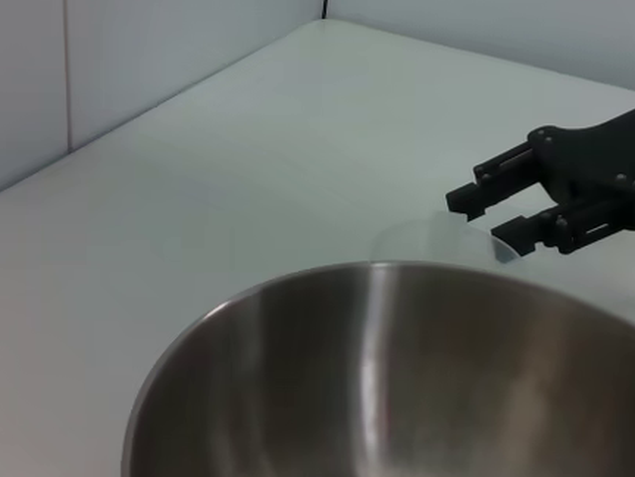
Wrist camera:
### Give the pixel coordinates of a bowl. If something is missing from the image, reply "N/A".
435,423

